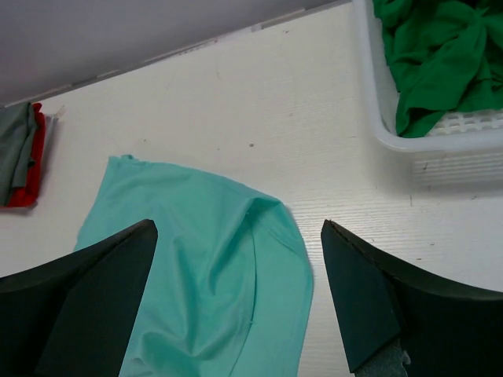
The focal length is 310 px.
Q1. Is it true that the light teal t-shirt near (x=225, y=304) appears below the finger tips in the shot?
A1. Yes

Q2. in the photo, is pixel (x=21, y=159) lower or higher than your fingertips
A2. Higher

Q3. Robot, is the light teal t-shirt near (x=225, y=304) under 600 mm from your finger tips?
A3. Yes

